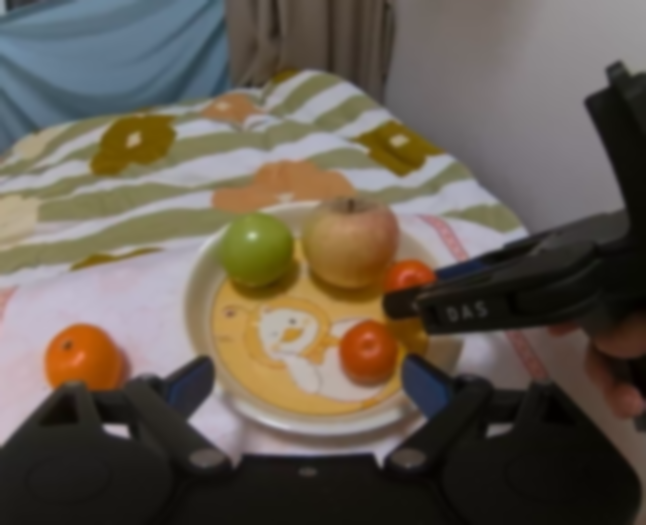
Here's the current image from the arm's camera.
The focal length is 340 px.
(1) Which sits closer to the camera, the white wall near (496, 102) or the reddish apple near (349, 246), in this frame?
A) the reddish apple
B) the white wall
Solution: A
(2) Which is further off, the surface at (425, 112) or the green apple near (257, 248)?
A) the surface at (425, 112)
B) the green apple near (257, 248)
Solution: A
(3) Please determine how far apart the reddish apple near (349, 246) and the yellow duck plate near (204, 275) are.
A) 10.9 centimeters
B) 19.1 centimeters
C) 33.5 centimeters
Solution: A
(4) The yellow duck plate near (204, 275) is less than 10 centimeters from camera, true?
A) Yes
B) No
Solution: B
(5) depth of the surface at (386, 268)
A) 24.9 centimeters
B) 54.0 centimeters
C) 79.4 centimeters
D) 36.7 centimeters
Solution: A
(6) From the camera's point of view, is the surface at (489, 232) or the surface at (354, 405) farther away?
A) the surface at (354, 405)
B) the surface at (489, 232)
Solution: B
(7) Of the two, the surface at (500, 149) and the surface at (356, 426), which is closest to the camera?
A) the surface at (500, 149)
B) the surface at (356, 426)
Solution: B
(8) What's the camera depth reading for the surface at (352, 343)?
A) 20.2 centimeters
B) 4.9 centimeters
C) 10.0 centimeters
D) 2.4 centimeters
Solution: A
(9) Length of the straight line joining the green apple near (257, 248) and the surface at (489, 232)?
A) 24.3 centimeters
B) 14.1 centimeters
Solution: A
